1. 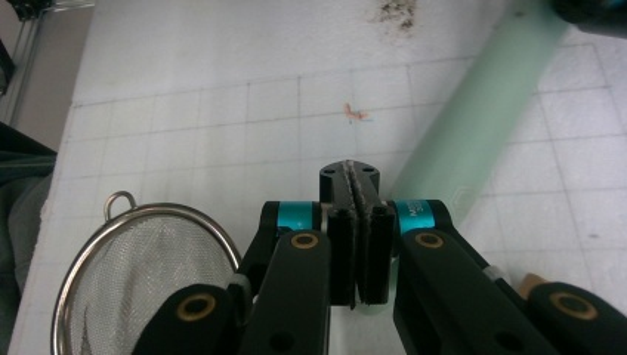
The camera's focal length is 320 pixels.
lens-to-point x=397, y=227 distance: 3 inches
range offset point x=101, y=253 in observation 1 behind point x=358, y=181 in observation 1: 1 inch
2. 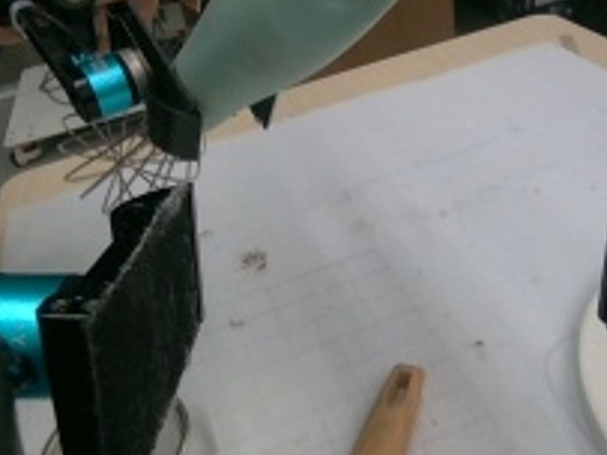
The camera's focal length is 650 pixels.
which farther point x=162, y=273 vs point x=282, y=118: Point x=282, y=118
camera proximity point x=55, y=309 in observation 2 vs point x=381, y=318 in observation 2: Point x=55, y=309 in observation 2
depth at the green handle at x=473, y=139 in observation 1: 5 inches
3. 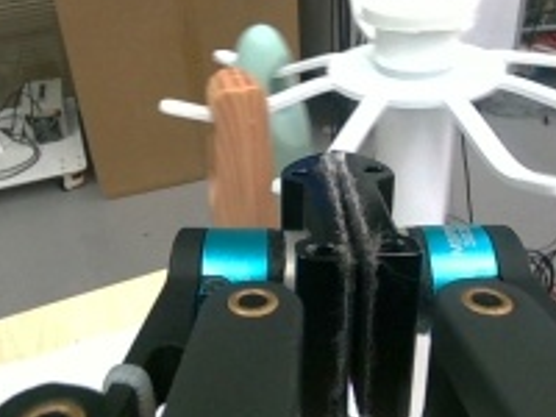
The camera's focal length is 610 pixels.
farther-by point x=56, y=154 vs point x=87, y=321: 58 inches
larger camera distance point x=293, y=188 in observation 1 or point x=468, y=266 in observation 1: Point x=293, y=188 in observation 1
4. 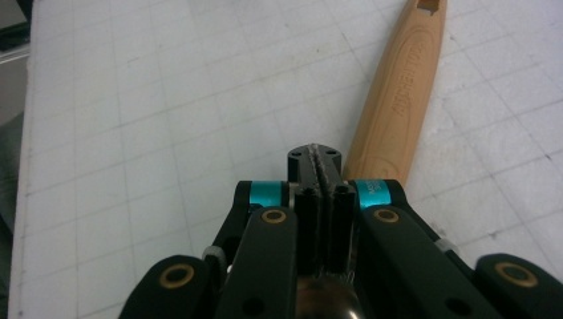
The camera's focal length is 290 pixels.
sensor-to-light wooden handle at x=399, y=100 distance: 4 inches
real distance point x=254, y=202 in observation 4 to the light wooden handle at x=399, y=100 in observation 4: 3 inches
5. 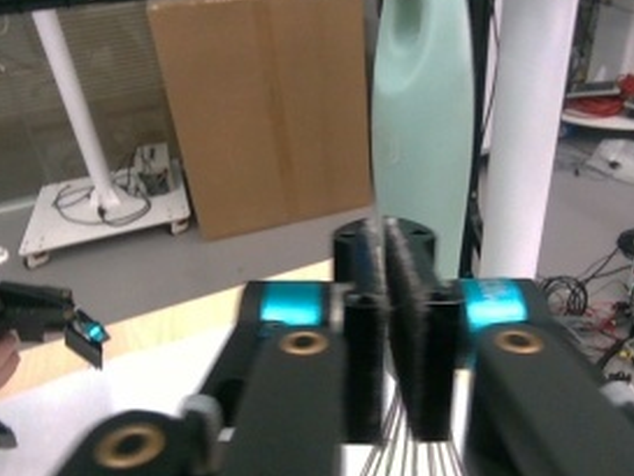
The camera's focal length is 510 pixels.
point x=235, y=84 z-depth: 70 inches
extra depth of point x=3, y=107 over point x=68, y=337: 75 inches
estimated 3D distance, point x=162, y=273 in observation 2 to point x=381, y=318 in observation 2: 11 inches
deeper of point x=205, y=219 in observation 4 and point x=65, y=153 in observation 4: Point x=65, y=153 in observation 4
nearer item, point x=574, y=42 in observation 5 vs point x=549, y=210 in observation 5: Point x=549, y=210 in observation 5
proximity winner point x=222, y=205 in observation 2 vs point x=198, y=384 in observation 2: Point x=198, y=384 in observation 2
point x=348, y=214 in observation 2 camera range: 17 inches
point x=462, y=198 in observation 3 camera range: 78 inches
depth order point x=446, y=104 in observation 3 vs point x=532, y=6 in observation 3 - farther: Point x=532, y=6 in observation 3
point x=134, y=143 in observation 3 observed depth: 78 inches
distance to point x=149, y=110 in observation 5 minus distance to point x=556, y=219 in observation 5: 18 inches
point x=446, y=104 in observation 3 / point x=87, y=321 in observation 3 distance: 25 inches
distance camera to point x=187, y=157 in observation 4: 5 inches
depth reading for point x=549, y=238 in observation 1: 4 inches
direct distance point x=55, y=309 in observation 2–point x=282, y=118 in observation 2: 21 inches
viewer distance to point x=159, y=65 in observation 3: 73 inches
